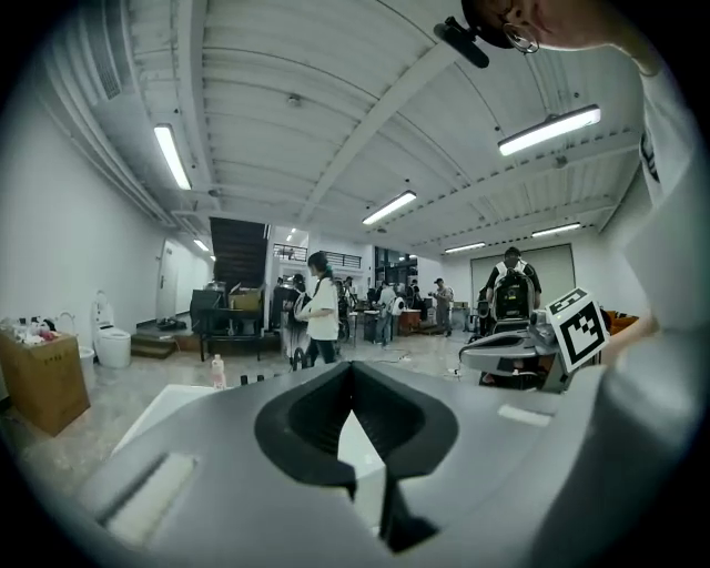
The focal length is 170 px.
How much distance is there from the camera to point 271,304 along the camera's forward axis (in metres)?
3.457

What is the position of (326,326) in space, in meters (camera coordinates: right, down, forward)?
(-0.214, 0.424, 1.496)

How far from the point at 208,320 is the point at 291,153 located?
3.035 metres

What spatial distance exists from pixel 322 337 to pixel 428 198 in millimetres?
2911

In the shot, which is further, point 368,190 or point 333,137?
point 368,190

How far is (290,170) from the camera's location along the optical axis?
6.941 feet

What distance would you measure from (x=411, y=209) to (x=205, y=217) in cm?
438.6

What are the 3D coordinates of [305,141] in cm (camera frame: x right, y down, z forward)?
(-52.5, -165.7, 161.4)

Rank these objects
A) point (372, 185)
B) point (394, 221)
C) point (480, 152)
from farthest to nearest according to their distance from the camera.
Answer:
point (394, 221)
point (372, 185)
point (480, 152)

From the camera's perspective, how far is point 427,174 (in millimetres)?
2107

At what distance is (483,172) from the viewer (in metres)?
1.802

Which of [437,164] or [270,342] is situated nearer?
[437,164]

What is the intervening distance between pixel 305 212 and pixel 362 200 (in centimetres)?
112.9

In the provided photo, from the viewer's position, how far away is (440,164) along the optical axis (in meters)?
1.860

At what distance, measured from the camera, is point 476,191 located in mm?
2132

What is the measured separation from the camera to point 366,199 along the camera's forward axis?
2908 millimetres

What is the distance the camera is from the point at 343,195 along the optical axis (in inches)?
111.18

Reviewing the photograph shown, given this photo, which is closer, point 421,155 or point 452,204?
point 421,155

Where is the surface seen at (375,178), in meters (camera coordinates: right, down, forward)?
(0.392, -1.577, 2.317)

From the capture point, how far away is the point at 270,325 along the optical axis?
11.049 feet

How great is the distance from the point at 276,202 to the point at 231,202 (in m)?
0.969

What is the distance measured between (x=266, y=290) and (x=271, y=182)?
2143mm

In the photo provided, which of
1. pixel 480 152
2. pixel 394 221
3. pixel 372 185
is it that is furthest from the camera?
pixel 394 221
